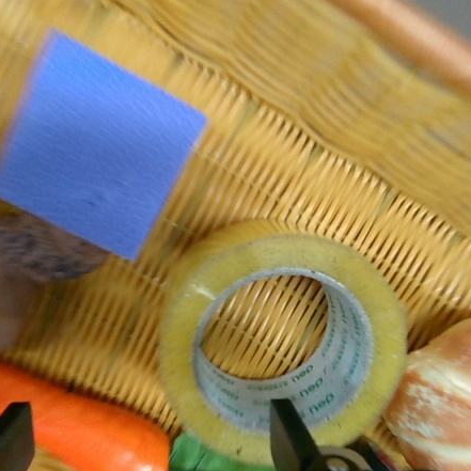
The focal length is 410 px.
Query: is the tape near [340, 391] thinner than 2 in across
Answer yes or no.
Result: no
